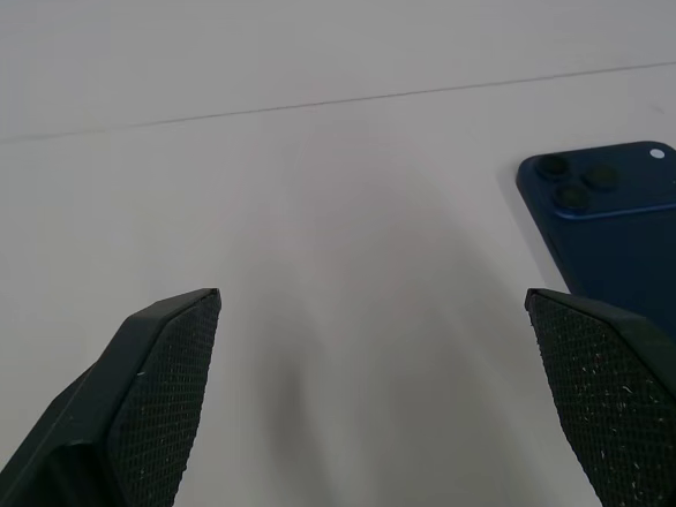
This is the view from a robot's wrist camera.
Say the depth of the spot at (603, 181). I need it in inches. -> about 8 inches
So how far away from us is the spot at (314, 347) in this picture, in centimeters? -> about 16 centimeters
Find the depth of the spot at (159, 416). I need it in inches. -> about 3 inches
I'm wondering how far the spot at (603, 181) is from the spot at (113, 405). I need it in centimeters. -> about 20 centimeters
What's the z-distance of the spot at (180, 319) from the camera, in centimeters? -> about 8 centimeters
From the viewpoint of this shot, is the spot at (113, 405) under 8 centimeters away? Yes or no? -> yes
